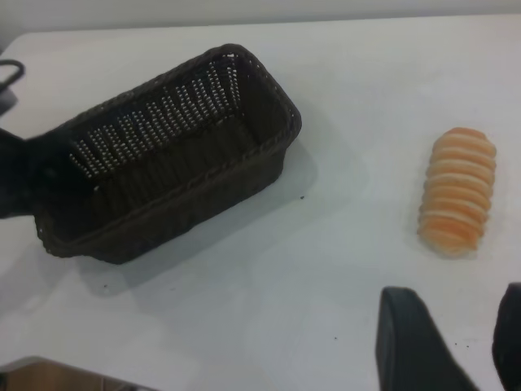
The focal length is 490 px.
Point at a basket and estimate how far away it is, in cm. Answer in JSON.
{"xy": [277, 98], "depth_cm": 51.6}
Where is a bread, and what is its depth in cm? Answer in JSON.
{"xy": [457, 191], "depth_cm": 47.7}
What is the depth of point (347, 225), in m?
0.539
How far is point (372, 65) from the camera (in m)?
0.673
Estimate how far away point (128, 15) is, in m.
0.844
